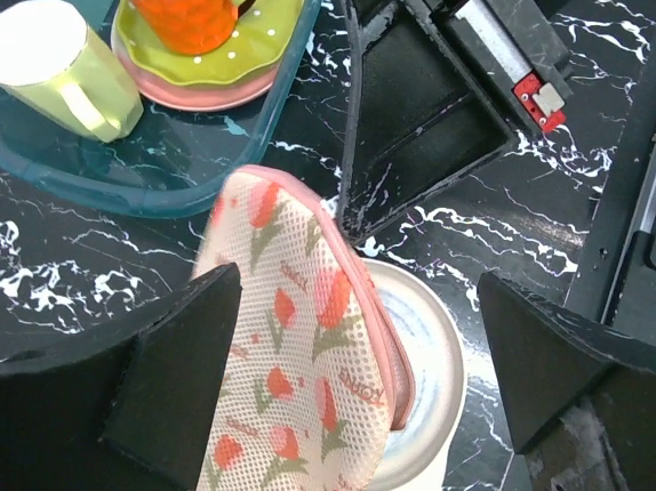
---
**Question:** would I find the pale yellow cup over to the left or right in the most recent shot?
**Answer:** left

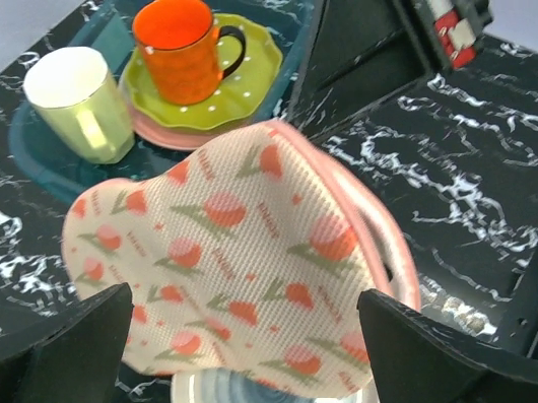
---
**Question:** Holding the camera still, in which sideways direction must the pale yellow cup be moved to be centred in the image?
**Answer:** right

